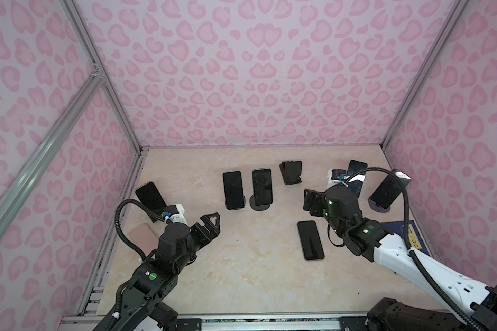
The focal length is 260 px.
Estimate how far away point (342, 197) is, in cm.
59.6
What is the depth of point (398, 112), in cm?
112.2
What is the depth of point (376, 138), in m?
1.253
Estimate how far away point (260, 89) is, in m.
1.043
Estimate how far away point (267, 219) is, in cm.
98.8
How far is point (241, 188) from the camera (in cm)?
97.3
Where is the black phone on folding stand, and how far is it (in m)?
(308, 236), 0.936 m
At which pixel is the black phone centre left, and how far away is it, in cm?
(233, 190), 96.8 cm
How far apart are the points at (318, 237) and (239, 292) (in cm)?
33.4
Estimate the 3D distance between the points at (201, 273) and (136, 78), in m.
0.754
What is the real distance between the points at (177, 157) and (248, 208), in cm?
43.1
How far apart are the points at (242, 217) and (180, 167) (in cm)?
37.9
